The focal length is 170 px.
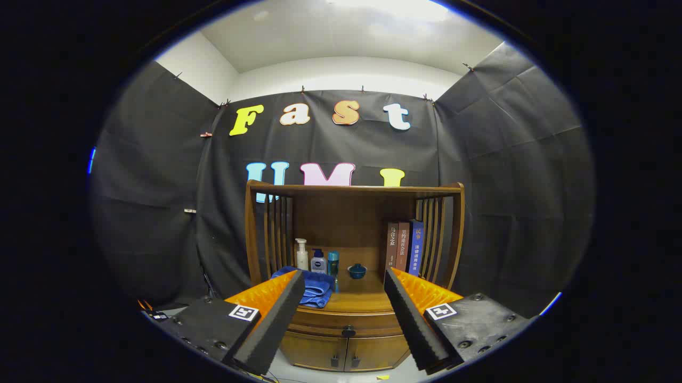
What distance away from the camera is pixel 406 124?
3.800 ft

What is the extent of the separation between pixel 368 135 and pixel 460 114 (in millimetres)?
782

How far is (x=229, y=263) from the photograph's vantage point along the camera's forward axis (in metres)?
1.033

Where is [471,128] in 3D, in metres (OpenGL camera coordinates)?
(0.881, 0.563, -0.880)

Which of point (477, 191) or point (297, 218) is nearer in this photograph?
point (297, 218)

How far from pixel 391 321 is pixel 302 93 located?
171.0 centimetres

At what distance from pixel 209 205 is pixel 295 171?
2.501ft

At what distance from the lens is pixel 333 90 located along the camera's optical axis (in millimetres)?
1199

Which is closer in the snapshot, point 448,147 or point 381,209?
point 381,209

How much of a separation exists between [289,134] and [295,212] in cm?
73.5

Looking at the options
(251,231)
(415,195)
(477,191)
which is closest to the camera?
(251,231)

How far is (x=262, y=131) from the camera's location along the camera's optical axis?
1138 millimetres

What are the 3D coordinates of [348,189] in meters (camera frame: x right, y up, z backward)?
(0.008, 0.026, -0.409)

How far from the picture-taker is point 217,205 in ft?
3.455

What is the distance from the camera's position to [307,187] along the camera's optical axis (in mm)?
408

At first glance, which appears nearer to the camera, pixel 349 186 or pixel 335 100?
pixel 349 186

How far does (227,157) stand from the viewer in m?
1.097

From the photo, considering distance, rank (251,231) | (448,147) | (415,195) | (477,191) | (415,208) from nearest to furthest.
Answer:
(251,231), (415,195), (415,208), (477,191), (448,147)

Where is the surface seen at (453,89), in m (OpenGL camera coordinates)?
(0.931, 1.078, -0.977)

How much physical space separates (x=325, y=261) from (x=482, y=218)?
35.33 inches

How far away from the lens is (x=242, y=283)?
40.30 inches

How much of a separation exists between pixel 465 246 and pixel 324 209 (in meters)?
0.892

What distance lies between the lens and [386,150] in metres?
1.121
